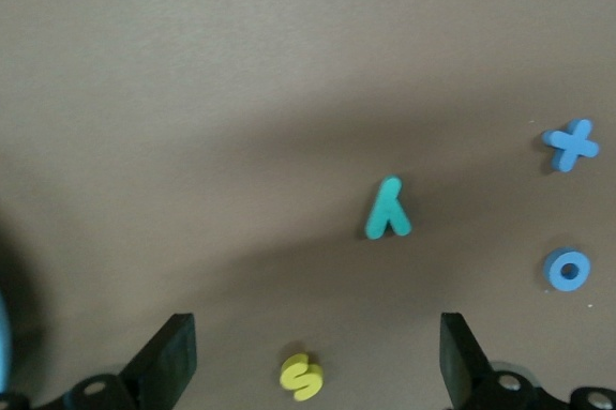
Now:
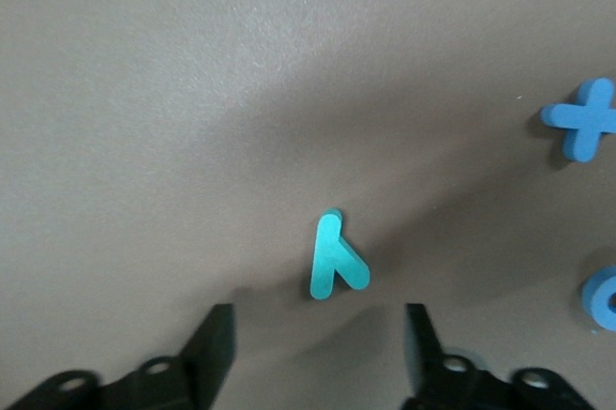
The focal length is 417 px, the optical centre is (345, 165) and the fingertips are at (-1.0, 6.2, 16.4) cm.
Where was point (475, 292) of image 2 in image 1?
[474, 251]
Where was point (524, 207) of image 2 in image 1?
[519, 196]
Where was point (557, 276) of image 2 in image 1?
[530, 248]
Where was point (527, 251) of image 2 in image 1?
[515, 227]
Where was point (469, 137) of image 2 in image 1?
[493, 143]
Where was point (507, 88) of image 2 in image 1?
[524, 114]
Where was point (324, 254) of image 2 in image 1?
[382, 206]
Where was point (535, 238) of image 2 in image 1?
[521, 219]
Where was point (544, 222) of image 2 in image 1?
[530, 209]
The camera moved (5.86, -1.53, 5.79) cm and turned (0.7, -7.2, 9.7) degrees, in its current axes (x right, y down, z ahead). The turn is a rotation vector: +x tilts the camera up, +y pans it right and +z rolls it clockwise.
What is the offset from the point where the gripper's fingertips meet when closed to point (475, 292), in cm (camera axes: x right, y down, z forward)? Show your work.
In image 1: (474, 251)
Lens distortion: small
Corrected for the turn = (474, 251) rotated by (-0.7, 7.2, -9.7) degrees = (548, 232)
Parallax in x = 548 - 475 = 73 px
Pixels from centre = 548 - 345 = 203 px
Depth = (focal length * move right - pixels from centre * move ahead) / parallax = (417 * 5.86 - 203 * 5.79) / 73 = (2443.62 - 1175.37) / 73 = 1268.25 / 73 = 17.4 cm
Right of the camera = (x - centre x) * depth / focal length = (475 - 345) * 17.4 / 417 = 5.4 cm
Down from the camera = (y - centre y) * depth / focal length = (292 - 165) * 17.4 / 417 = 5.3 cm
Offset = (right, down, depth) - fingertips = (5.4, 5.3, 17.4) - (-1.0, 6.2, 16.4) = (6.4, -0.9, 1.0) cm
Between the fingers? no
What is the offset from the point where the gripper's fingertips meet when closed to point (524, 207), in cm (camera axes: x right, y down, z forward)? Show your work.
In image 1: (519, 196)
Lens distortion: small
Corrected for the turn = (519, 196) rotated by (-0.7, 7.2, -9.7) degrees = (588, 167)
Parallax in x = 588 - 524 = 64 px
Pixels from centre = 588 - 345 = 243 px
Depth = (focal length * move right - pixels from centre * move ahead) / parallax = (417 * 5.86 - 243 * 5.79) / 64 = (2443.62 - 1406.97) / 64 = 1036.65 / 64 = 16.2 cm
Right of the camera = (x - centre x) * depth / focal length = (524 - 345) * 16.2 / 417 = 7.0 cm
Down from the camera = (y - centre y) * depth / focal length = (207 - 165) * 16.2 / 417 = 1.6 cm
Offset = (right, down, depth) - fingertips = (7.0, 1.6, 16.2) - (-1.0, 6.2, 16.4) = (8.0, -4.6, -0.2) cm
Between the fingers? no
